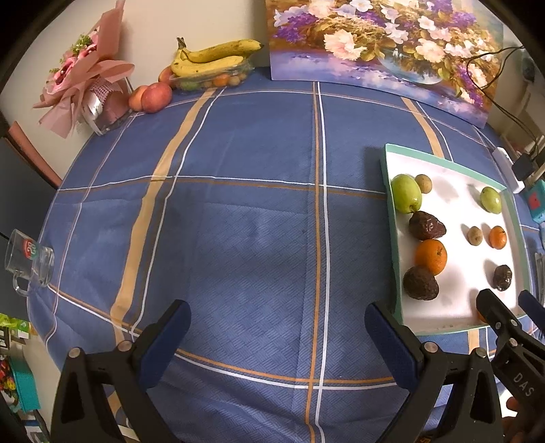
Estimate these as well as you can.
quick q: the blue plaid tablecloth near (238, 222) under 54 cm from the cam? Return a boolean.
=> true
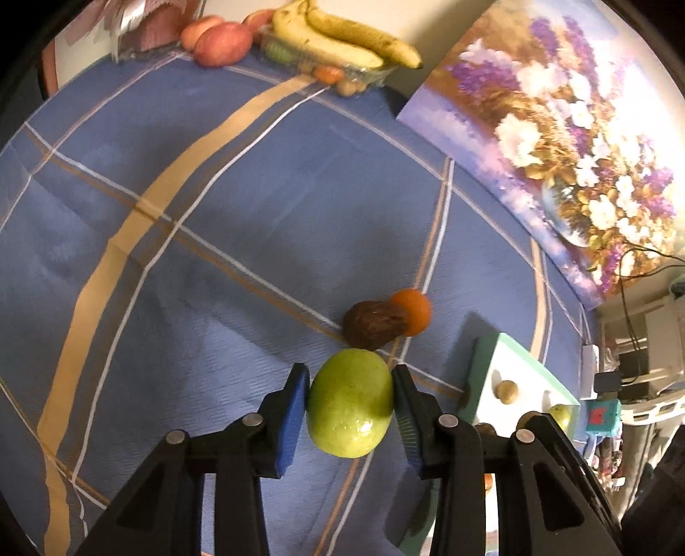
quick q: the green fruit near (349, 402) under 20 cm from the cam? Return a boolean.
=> true
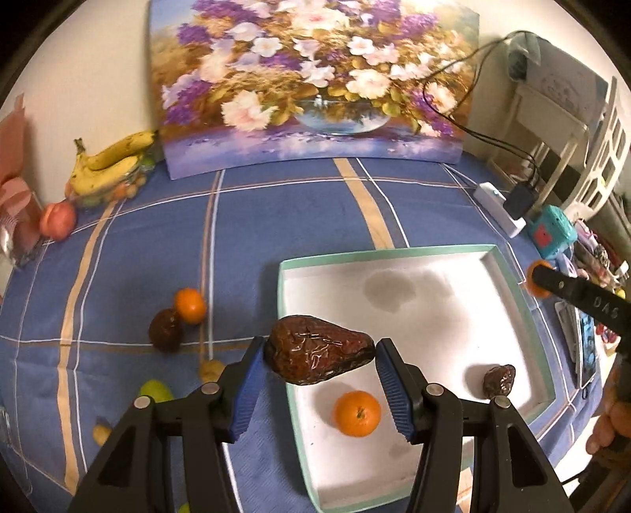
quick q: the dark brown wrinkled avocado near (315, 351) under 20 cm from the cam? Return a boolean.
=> true
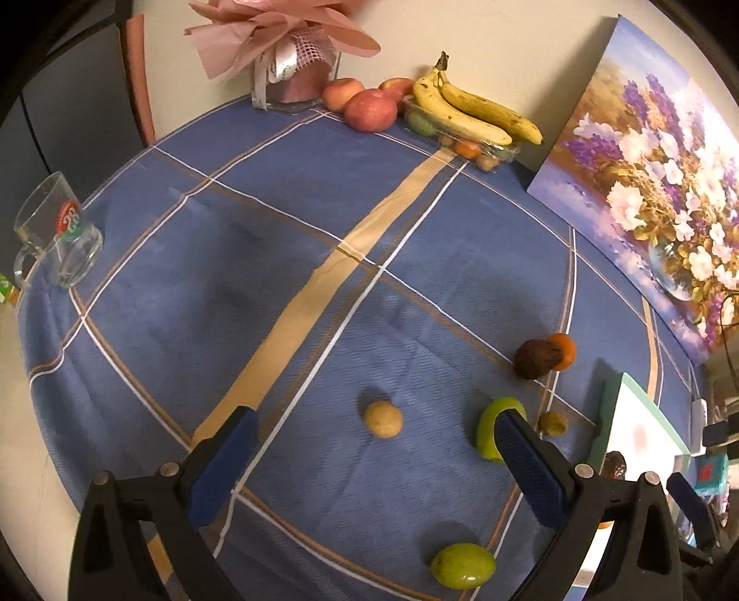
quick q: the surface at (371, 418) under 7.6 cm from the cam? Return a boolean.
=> false
